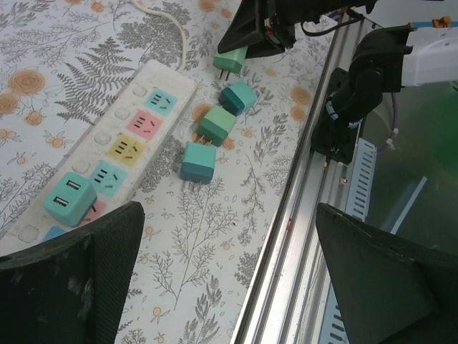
Toward the teal plug seen at (x=74, y=195): must the blue-green cube plug seen at (x=197, y=165) shift left or right in the frame?
left
Hey, can you tell me if the teal plug seen at (x=74, y=195) is wider than 7.1 centimeters? (yes/no)
No.
From what you can see, is the blue-green cube plug seen at (x=197, y=165) narrow enough to fit between fingers opened to 2 centimeters? (yes/no)
No.
Relative position in the image: is the white power strip right or left of the blue-green cube plug seen at (x=197, y=165)?
left
